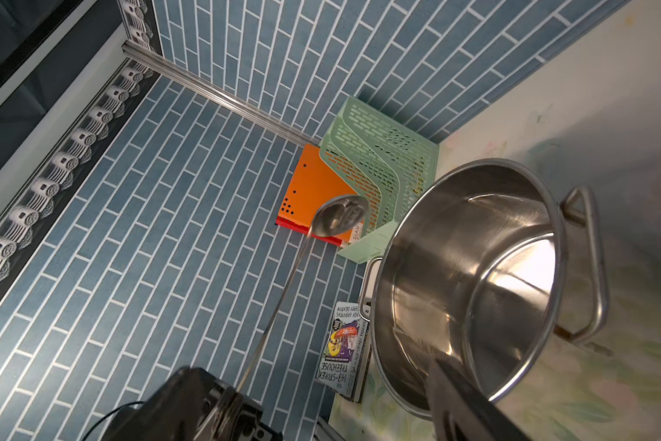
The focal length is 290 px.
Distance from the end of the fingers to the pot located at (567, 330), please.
The pot located at (567, 330) is located 21.5 cm from the end effector's fingertips.
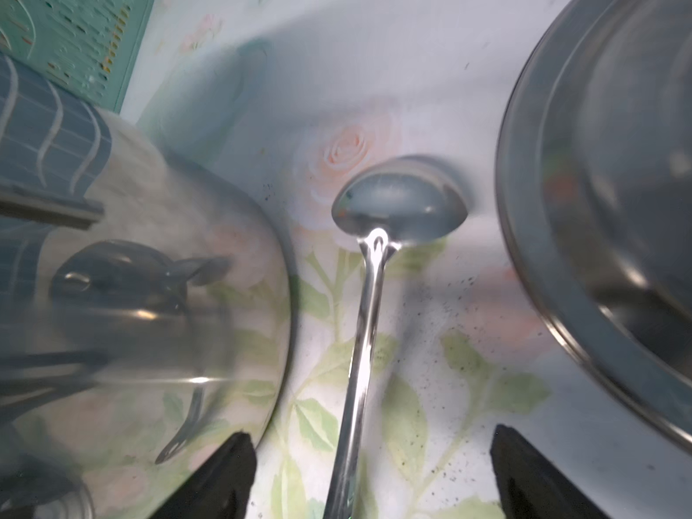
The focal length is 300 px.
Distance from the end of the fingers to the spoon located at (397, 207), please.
The spoon located at (397, 207) is located 9.3 cm from the end effector's fingertips.
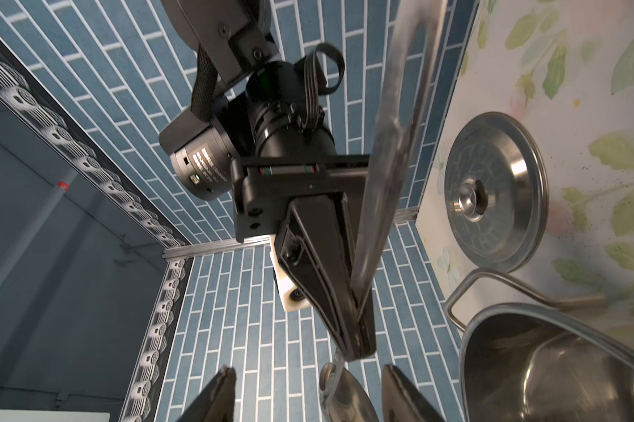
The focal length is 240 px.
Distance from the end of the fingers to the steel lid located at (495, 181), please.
The steel lid located at (495, 181) is located 44.3 cm from the end effector's fingertips.
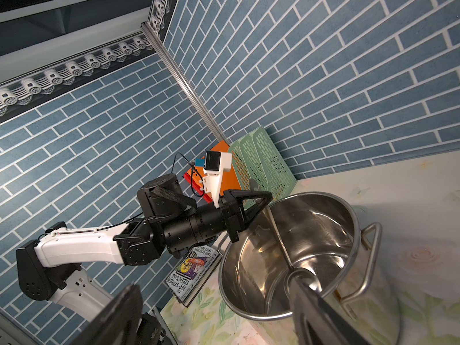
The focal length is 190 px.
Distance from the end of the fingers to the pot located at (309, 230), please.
The pot located at (309, 230) is located 43.7 cm from the end effector's fingertips.
